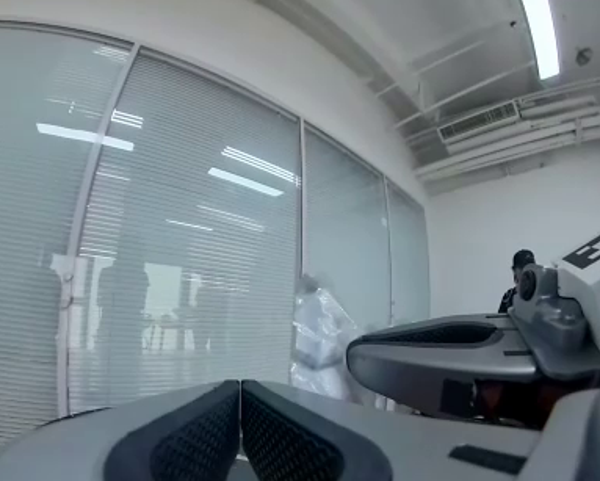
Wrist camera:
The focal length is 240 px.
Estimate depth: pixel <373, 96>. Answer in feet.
About 8.3 ft.

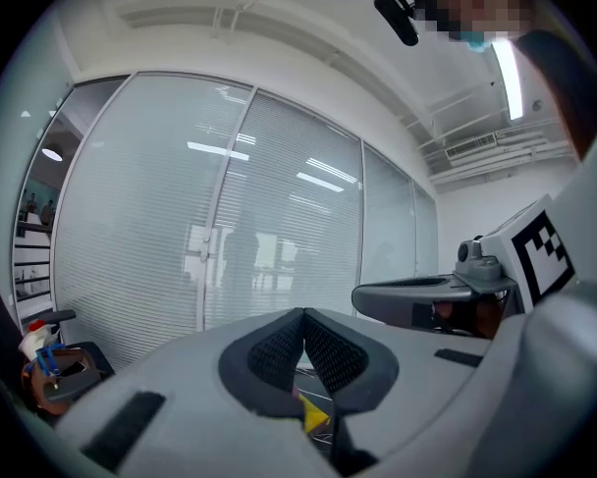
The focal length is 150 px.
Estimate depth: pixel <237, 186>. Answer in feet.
About 2.5 ft.

